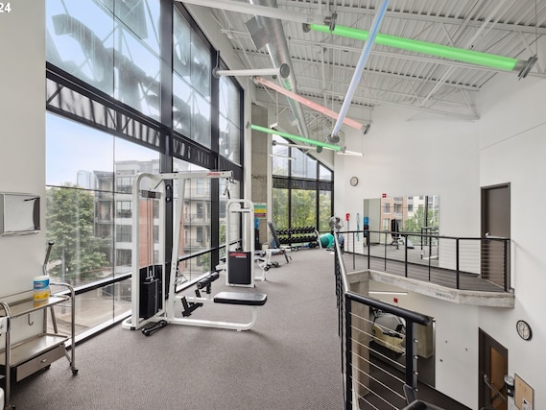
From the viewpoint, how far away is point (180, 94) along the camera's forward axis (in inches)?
218

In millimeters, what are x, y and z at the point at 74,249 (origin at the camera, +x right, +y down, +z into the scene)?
(-2475, 551, 3242)

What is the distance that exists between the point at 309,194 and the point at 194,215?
7444 millimetres

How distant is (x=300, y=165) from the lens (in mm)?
12407

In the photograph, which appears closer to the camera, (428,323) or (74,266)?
(428,323)

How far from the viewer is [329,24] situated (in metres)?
3.12

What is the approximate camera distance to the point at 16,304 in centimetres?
231

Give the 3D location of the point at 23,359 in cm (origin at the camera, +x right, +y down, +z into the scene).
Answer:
(-201, 125, 210)

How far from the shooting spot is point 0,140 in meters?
2.28

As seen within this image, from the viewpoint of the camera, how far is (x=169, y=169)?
500 centimetres

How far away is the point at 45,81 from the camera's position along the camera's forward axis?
2666mm

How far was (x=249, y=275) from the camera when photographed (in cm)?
559

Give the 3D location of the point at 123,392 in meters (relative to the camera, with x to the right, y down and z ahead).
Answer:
(-1.32, 1.65, 2.29)

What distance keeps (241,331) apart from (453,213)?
245 inches

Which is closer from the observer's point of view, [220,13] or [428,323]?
[428,323]

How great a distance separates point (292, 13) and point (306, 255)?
7996mm

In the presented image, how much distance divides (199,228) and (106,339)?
132 inches

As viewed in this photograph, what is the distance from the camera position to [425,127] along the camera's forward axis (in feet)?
24.5

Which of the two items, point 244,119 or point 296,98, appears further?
point 244,119

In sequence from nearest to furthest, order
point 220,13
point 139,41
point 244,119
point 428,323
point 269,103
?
point 428,323 < point 139,41 < point 220,13 < point 244,119 < point 269,103

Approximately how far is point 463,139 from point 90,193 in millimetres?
7949

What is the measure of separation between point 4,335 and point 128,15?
4530 mm

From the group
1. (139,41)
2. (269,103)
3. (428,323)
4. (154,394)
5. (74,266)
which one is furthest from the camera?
(269,103)
